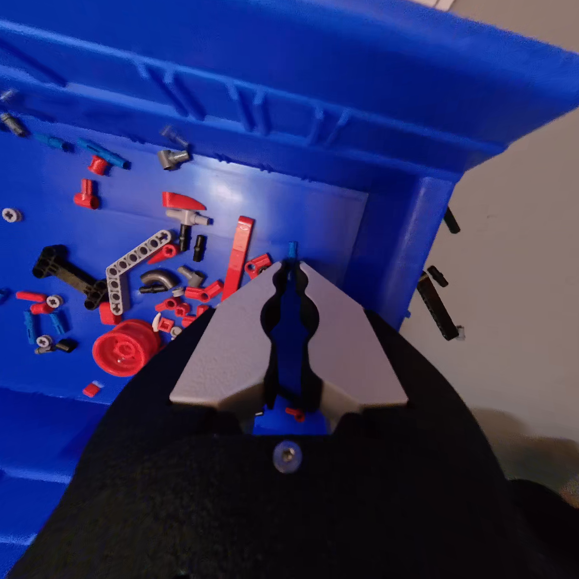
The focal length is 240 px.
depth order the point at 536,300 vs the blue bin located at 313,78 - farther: point at 536,300
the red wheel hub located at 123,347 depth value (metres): 0.16
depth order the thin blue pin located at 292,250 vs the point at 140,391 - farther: thin blue pin located at 292,250
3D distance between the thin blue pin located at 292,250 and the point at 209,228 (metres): 0.05
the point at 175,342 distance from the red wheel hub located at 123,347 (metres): 0.10
